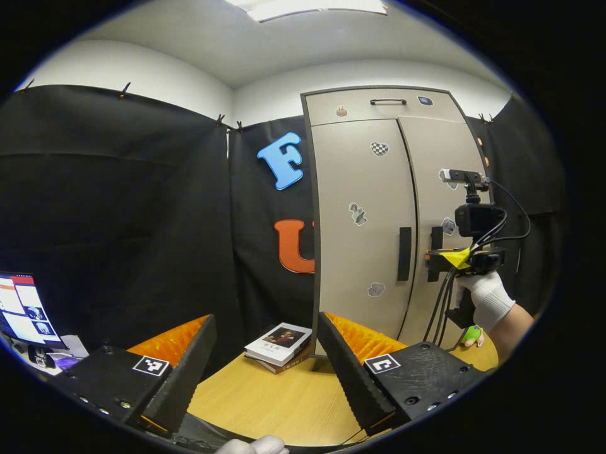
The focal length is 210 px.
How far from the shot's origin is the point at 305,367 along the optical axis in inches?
24.17

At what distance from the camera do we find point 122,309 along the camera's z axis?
46.2 centimetres

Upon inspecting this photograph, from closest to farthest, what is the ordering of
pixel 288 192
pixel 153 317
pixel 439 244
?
pixel 439 244
pixel 153 317
pixel 288 192

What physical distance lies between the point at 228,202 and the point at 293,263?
501 mm

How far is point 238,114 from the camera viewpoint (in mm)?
1456

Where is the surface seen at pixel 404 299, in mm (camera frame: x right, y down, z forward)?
(283, 216, 464)

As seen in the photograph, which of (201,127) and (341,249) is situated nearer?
(341,249)

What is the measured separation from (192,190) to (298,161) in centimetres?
55.6

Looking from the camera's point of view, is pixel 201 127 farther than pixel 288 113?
No

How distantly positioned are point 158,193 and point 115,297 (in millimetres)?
506

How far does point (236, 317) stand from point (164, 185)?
88.1 centimetres

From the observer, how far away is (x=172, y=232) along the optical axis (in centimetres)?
71.4

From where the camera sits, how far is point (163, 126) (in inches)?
24.98

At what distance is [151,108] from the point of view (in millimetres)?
553

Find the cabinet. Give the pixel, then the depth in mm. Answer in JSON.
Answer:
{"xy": [367, 208], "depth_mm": 482}

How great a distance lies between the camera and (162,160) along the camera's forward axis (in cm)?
66.0

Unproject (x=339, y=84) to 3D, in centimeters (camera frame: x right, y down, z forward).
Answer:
(35.8, -129.2, 122.6)

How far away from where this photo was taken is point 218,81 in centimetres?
131.1
